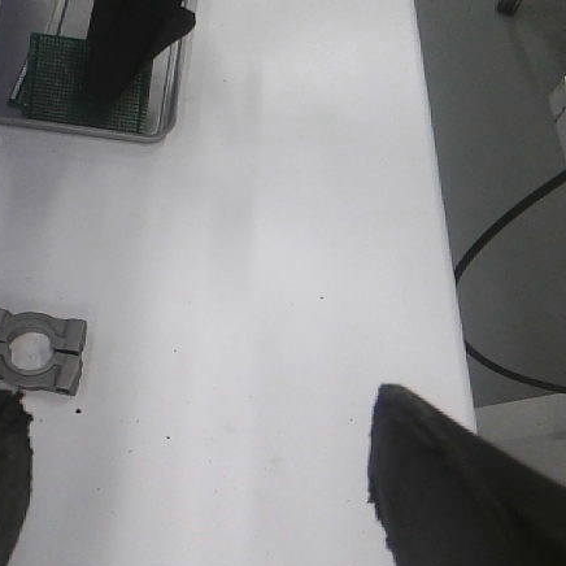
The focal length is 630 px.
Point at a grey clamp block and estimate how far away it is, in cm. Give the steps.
Position in the image: (57, 375)
Endpoints: (24, 389), (36, 313)
Size in the image = √((36 - 24)² + (389 - 313)²) = 77 px
Physical size ≈ 4.2 cm
Depth = focal length · physical size / size in the image = 630 · 4.2 / 77 = 34.4 cm
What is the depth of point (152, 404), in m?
0.34
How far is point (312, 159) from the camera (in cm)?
42.5
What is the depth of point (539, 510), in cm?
7.4
